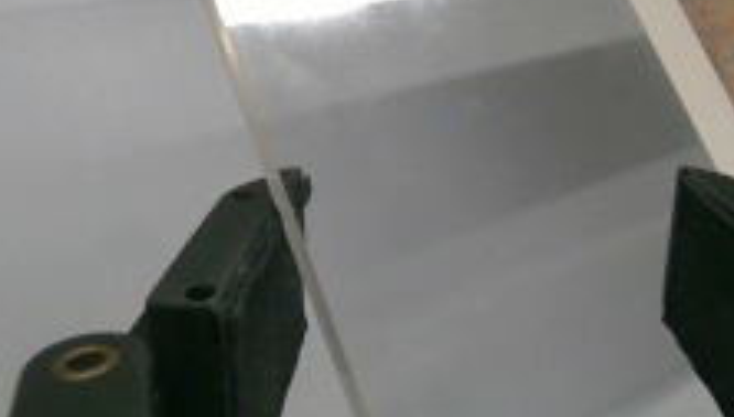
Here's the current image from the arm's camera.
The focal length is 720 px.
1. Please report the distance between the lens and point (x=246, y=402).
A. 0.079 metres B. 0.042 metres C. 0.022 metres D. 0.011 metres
A.
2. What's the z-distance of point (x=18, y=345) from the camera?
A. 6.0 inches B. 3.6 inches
A.
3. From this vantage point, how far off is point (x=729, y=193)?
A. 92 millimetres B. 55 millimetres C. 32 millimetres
A.
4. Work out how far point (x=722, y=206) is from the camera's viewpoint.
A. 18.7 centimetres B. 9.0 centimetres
B.
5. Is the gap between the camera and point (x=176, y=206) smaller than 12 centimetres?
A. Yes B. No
B.
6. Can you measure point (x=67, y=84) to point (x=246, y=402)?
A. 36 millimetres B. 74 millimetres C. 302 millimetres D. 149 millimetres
D.
